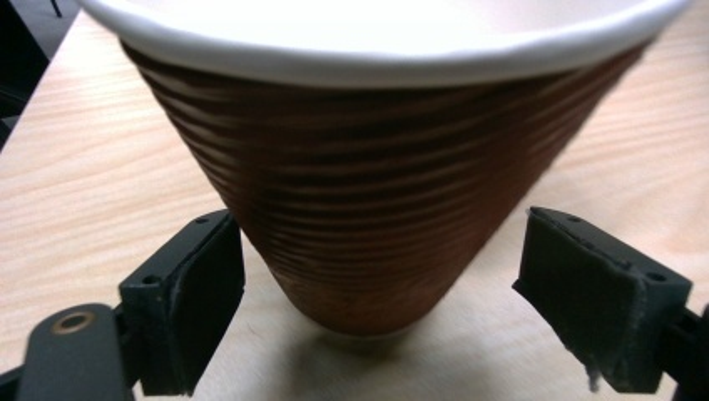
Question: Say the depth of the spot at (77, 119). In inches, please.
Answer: approx. 7.8 inches

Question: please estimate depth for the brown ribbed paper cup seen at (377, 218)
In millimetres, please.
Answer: approx. 61 millimetres

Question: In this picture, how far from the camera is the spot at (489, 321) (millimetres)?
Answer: approx. 125 millimetres

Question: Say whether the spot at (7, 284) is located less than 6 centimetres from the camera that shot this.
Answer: no

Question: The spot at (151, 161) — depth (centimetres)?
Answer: approx. 17.7 centimetres

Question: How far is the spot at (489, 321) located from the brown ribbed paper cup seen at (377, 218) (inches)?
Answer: approx. 3.4 inches

